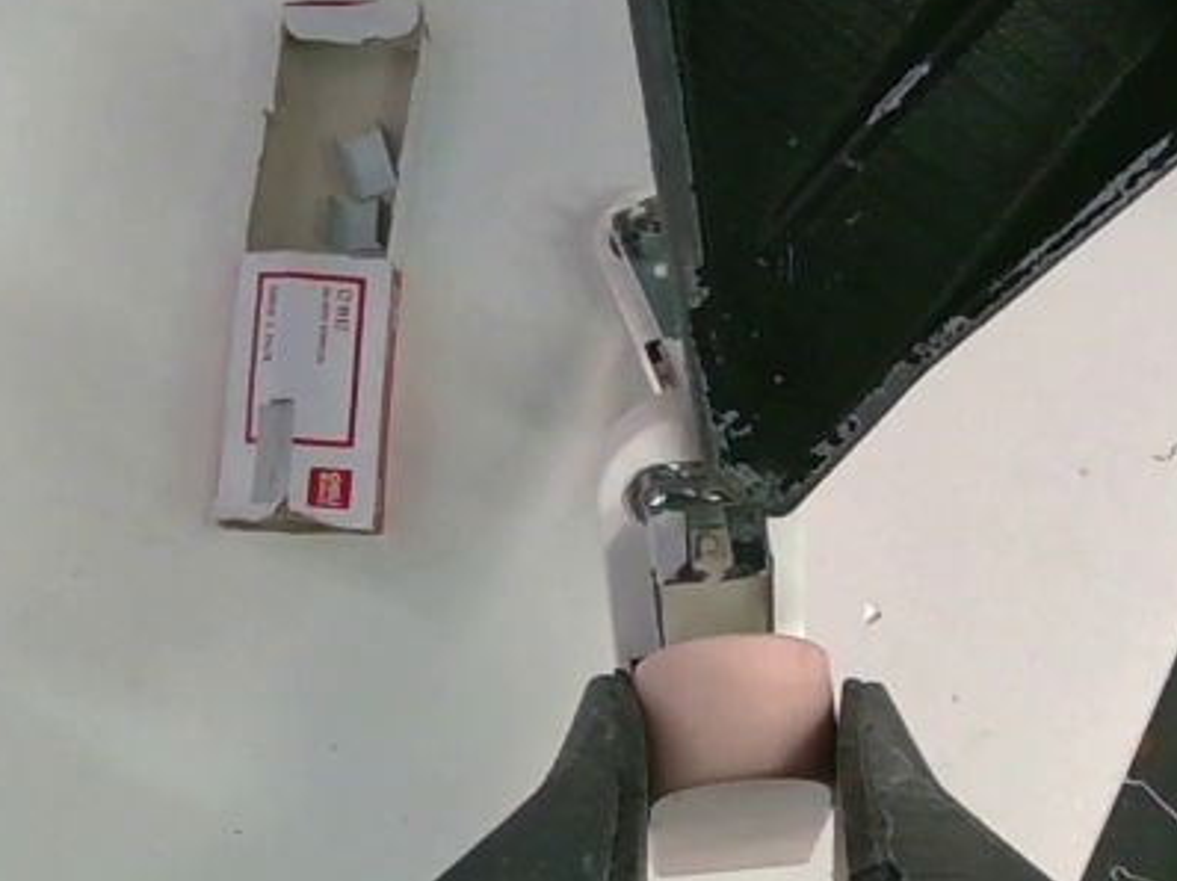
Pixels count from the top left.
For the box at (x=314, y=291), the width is 38 millimetres.
